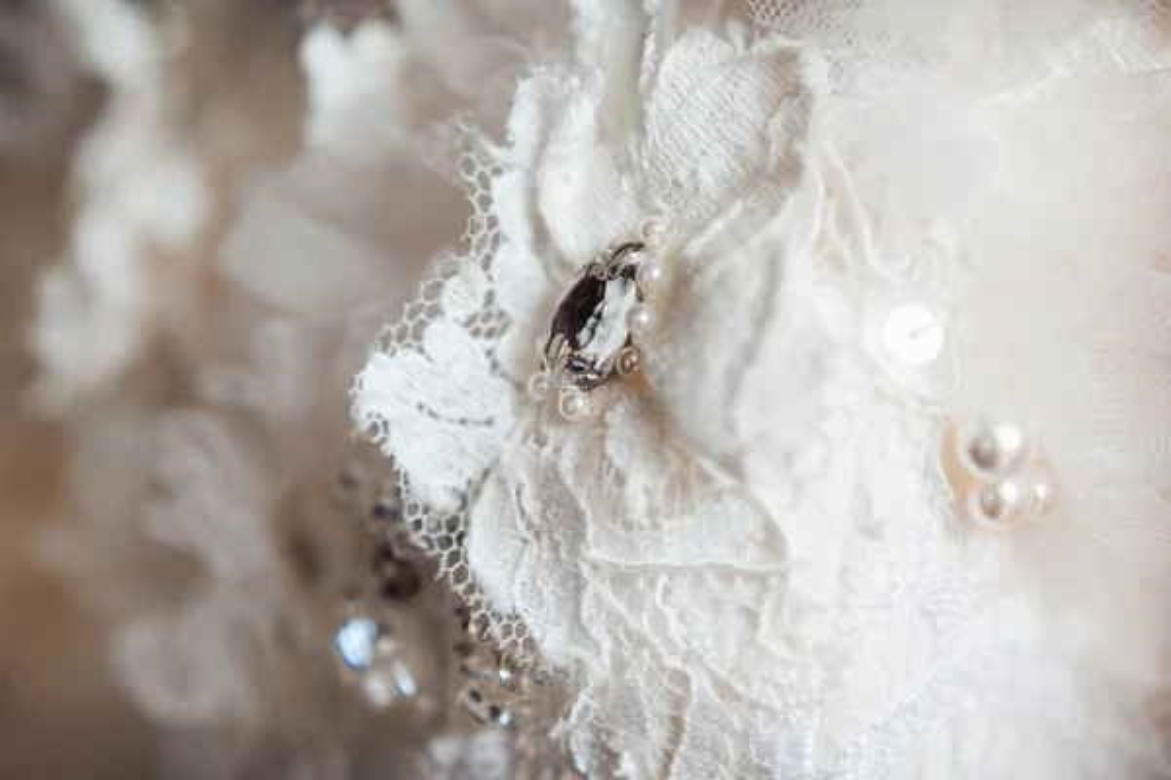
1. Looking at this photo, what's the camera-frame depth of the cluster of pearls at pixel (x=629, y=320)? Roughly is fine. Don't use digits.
Eleven centimetres.
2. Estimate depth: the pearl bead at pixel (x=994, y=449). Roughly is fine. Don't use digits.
Eleven centimetres.
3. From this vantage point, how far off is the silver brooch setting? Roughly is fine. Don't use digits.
Twelve centimetres.
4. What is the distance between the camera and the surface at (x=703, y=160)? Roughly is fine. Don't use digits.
Twelve centimetres.
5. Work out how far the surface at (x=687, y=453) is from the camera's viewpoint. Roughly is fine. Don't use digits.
Eleven centimetres.
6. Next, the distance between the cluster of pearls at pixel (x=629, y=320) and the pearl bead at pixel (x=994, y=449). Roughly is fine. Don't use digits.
Three centimetres.
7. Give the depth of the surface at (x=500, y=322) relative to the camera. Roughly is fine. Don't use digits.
Thirteen centimetres.
